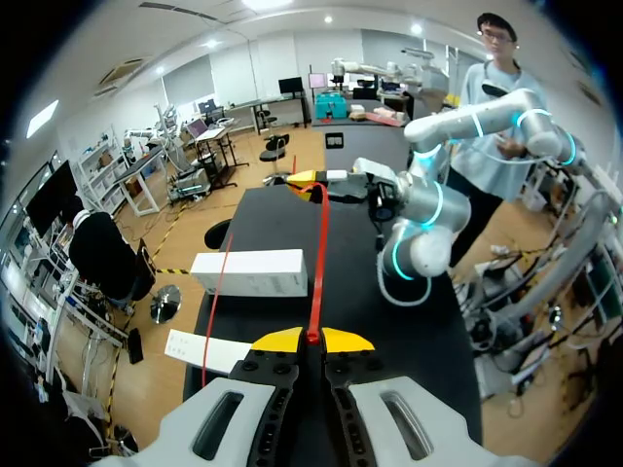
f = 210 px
- Estimate the camera's range to the surface at x=152, y=280.
- About 1.1 m
- Say the depth of the surface at x=368, y=136.
- About 1.6 m
- camera to the surface at x=385, y=204 distance pls
- About 0.3 m
- What's the distance from my viewpoint to the surface at x=421, y=255?
- About 0.4 m
- Which of the surface at x=215, y=92 or the surface at x=380, y=119 is the shorter distance from the camera?
- The surface at x=380, y=119
- Please report the distance between the lens and the surface at x=185, y=163.
- About 2.3 m
